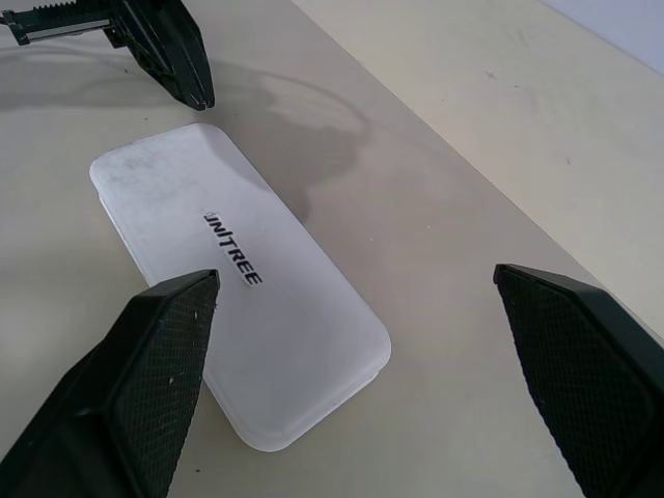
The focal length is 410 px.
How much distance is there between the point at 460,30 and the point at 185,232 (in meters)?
0.403

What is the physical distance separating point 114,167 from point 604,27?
1.774 ft

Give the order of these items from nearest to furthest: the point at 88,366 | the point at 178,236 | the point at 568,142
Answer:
the point at 88,366 → the point at 178,236 → the point at 568,142

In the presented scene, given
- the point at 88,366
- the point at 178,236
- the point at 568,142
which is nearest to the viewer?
the point at 88,366

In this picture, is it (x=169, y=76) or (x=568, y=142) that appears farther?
(x=568, y=142)

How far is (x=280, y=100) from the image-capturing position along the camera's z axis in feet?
1.005

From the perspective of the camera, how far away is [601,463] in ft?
0.212

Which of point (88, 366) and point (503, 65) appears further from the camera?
point (503, 65)

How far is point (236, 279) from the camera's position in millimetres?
196

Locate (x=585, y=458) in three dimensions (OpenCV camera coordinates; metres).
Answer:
(0.044, 0.035, 0.068)

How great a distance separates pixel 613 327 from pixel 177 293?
0.076 metres

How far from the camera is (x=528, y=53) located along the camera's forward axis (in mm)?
446

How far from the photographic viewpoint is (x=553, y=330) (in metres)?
0.077

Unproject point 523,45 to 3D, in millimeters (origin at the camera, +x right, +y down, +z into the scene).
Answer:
(221, -229, 454)

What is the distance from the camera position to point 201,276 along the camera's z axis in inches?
3.70

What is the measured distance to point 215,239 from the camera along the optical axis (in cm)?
20.6

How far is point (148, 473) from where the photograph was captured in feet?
0.210

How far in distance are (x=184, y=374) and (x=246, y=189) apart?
161 mm

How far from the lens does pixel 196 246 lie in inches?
7.96

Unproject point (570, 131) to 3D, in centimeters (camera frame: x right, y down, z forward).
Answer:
(22.9, -11.0, 38.0)

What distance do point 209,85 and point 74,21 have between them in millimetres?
76

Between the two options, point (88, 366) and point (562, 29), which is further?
point (562, 29)

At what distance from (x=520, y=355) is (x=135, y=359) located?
79 mm
